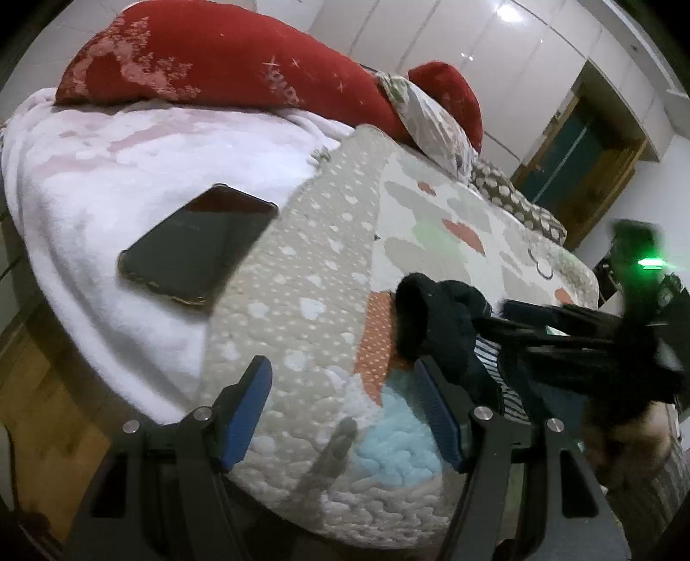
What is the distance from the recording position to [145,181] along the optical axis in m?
0.194

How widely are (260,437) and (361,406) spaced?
0.209 ft

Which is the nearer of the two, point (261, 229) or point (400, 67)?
point (261, 229)

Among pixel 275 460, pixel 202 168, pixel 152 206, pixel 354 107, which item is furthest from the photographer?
pixel 354 107

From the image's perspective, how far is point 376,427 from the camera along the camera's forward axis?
14.9 centimetres

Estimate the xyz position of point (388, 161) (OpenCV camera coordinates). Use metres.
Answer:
(0.091, -0.254, 0.478)

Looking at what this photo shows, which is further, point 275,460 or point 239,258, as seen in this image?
point 239,258

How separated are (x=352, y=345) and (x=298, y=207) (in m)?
0.153

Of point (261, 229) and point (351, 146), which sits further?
point (351, 146)

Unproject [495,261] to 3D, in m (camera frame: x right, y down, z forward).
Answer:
(0.260, -0.048, 0.396)

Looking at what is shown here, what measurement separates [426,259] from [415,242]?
0.029m

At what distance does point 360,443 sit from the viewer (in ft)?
0.460

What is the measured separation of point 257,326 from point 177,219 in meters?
0.113

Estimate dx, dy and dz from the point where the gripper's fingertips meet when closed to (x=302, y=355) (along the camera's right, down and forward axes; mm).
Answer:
(-24, 4, 22)

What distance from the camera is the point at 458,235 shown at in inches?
15.52

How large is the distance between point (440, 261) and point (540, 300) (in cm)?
26.6

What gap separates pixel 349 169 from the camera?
367 mm

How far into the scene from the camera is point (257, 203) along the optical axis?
0.774ft

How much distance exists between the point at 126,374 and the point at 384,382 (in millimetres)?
166

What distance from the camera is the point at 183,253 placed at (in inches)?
6.15

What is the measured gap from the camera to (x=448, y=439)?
70 millimetres

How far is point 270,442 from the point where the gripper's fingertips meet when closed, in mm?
64

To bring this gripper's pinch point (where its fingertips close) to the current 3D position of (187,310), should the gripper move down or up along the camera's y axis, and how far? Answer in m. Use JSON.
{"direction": "up", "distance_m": 0.022}

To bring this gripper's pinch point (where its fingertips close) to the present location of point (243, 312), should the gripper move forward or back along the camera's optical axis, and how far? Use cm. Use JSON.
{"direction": "forward", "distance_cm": 2.3}

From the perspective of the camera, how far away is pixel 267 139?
1.199 feet

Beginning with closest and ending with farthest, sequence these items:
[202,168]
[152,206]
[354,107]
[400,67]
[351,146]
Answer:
[152,206] → [202,168] → [351,146] → [354,107] → [400,67]

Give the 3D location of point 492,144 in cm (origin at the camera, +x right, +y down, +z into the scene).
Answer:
(120.7, -117.4, 165.5)
